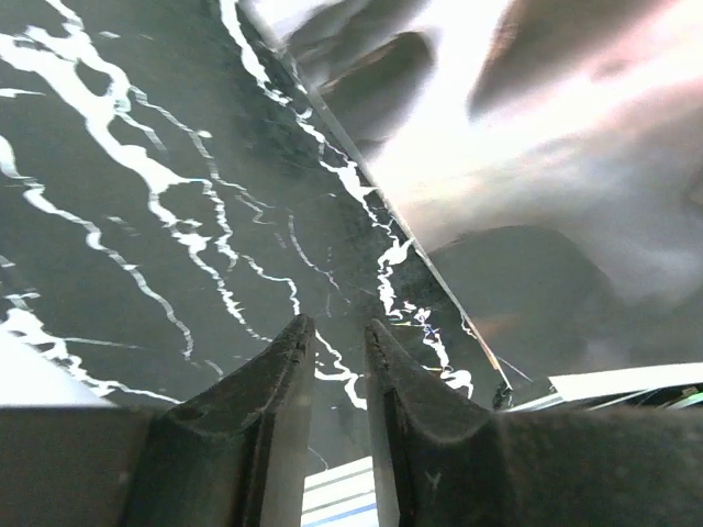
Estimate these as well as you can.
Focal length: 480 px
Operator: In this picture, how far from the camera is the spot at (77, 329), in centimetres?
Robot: 20.4 centimetres
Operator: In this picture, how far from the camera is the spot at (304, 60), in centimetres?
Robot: 14.8 centimetres
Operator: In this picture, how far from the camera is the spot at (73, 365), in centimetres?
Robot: 21.6 centimetres
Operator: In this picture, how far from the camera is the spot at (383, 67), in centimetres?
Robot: 15.2 centimetres
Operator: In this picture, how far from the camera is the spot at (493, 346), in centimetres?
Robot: 24.3 centimetres
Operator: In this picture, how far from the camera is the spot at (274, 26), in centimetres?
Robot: 14.1 centimetres
